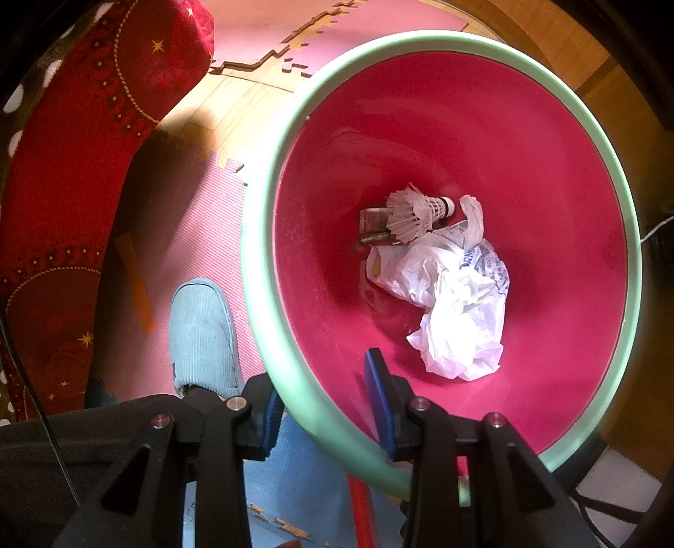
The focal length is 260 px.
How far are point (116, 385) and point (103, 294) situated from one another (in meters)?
0.169

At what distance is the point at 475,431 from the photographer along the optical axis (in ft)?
0.210

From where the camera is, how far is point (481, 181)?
0.556ft

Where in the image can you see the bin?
(270,236)

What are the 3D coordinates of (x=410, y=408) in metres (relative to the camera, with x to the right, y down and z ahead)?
(0.027, 0.035, 0.073)

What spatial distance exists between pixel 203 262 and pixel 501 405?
369 mm

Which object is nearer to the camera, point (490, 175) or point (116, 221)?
point (490, 175)

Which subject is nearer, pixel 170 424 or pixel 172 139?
pixel 170 424

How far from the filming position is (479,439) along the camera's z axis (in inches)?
2.40

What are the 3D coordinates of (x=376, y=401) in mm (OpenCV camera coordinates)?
(19, 38, 88)

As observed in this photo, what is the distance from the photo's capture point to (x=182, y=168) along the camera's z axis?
33.9 cm

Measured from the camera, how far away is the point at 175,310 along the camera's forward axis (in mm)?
305

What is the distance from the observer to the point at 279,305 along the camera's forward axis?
0.092 meters

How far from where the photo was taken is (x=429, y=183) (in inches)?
7.38

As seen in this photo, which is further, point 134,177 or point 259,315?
point 134,177

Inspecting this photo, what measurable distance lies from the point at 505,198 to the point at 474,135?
0.185ft

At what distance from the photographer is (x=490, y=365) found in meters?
0.164

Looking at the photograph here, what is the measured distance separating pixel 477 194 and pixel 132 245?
0.477 m
